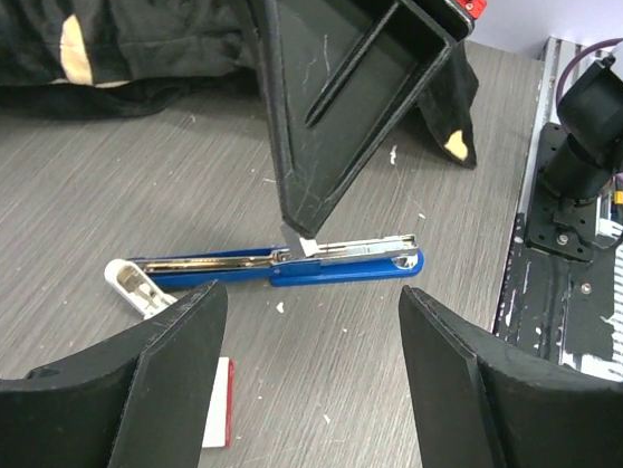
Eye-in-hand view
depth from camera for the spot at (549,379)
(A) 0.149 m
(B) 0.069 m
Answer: (B)
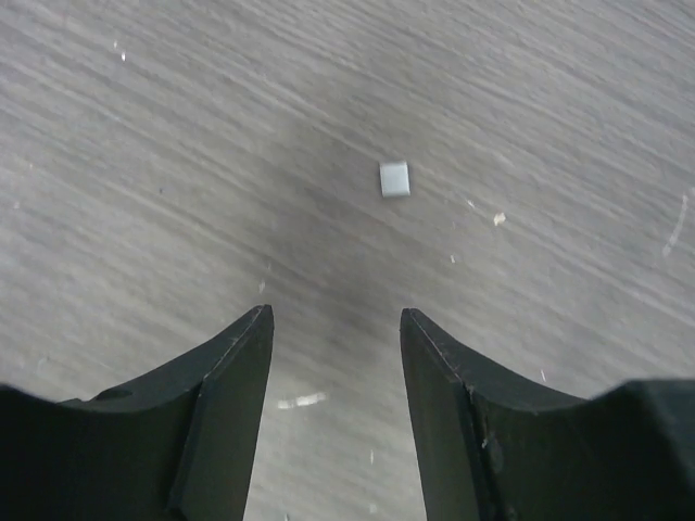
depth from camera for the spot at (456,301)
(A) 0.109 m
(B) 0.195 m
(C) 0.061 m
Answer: (B)
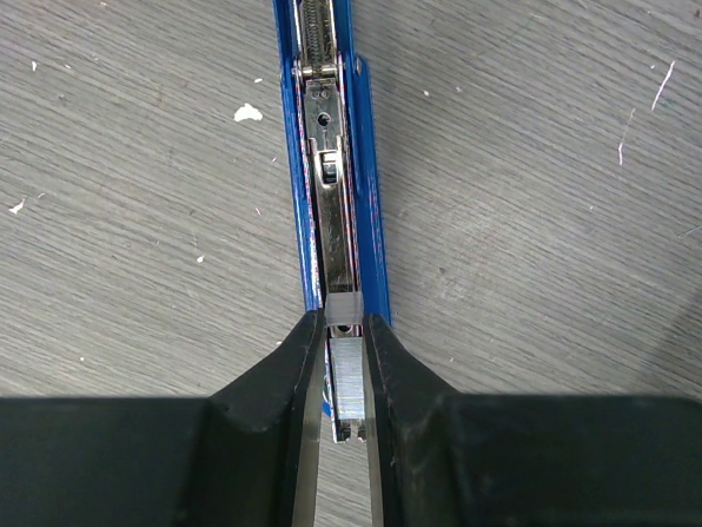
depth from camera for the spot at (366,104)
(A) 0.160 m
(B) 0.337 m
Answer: (A)
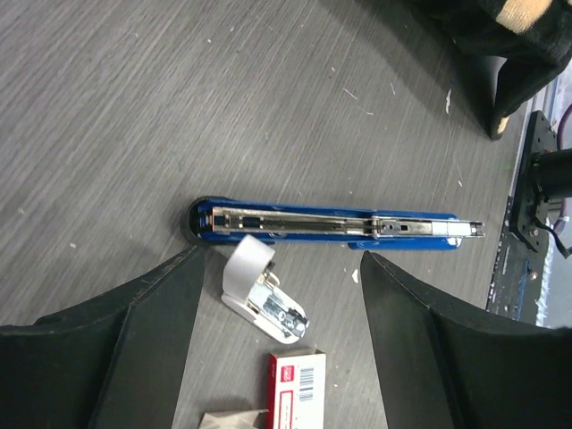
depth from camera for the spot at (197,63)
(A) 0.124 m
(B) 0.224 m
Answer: (B)
